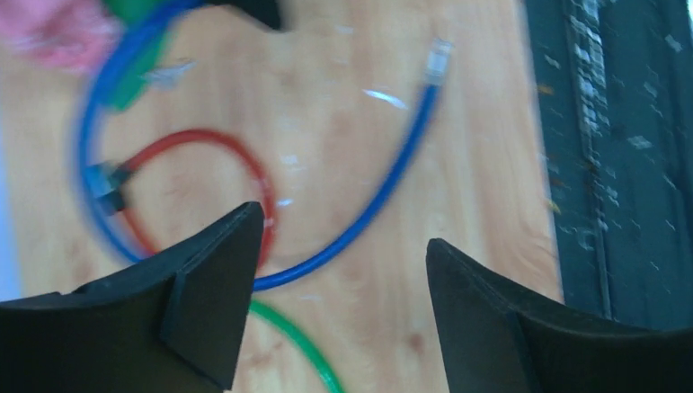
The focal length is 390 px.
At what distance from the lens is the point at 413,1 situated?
12.25 inches

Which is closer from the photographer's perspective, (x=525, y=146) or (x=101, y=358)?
(x=101, y=358)

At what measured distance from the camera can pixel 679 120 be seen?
25.2 centimetres

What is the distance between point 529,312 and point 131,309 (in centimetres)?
7.8

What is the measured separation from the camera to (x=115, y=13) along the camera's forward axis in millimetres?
433

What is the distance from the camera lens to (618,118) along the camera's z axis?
0.871ft

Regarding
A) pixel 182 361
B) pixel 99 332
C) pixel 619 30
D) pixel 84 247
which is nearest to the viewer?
pixel 99 332

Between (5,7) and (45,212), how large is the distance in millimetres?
280

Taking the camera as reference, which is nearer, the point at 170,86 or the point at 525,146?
the point at 525,146

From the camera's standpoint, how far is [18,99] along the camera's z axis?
0.522 m

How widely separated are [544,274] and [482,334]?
228 mm

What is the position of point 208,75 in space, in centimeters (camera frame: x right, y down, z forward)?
(-14.2, -12.5, 39.5)

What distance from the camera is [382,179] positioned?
0.333m

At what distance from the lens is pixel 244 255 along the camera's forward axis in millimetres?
145

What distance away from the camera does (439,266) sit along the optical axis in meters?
0.130

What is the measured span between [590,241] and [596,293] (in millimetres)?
38

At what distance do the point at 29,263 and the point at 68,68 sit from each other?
11.66 inches

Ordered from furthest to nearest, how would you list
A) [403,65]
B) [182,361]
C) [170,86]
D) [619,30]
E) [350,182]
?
1. [170,86]
2. [350,182]
3. [403,65]
4. [619,30]
5. [182,361]

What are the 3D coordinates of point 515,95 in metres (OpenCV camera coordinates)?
(0.126, -0.075, 0.289)

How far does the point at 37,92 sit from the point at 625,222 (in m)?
0.671

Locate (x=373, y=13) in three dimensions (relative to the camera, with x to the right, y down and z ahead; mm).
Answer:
(23, -154, 325)

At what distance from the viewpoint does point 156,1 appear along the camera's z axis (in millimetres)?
404
